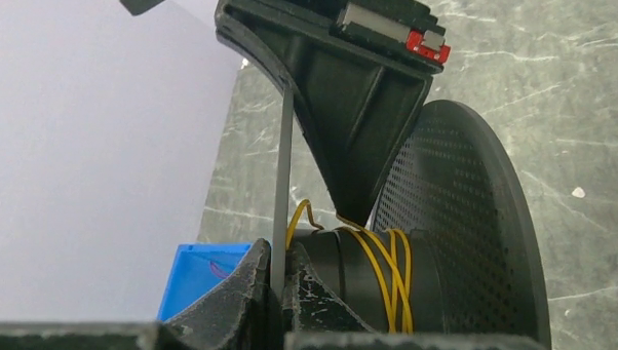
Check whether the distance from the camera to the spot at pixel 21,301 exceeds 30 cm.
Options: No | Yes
Yes

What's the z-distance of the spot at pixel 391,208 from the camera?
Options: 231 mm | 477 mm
231 mm

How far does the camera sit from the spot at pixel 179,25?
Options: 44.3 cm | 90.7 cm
90.7 cm

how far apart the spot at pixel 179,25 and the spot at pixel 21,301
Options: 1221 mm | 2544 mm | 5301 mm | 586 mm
586 mm

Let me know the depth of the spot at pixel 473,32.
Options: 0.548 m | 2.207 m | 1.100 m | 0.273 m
0.548 m

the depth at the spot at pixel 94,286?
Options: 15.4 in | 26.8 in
26.8 in

